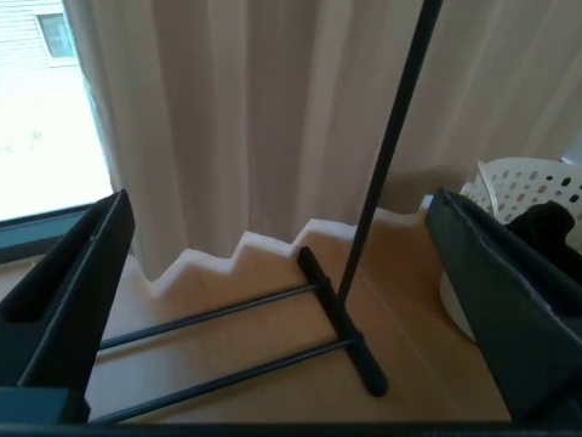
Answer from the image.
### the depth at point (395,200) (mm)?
1207 millimeters from the camera.

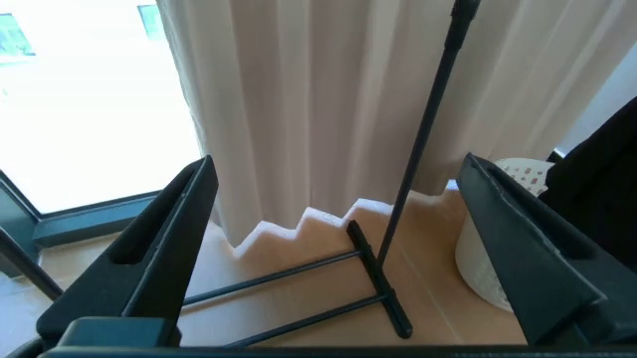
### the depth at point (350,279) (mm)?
1044 millimeters from the camera.

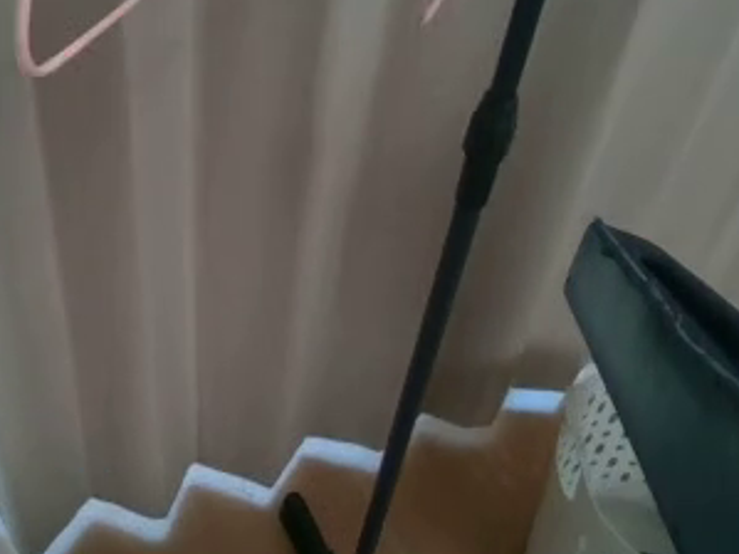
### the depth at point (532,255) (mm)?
1205 millimeters from the camera.

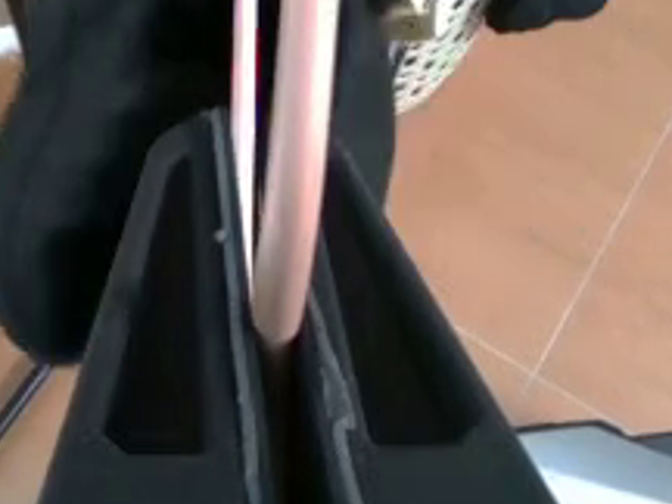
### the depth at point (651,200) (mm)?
1342 millimeters from the camera.

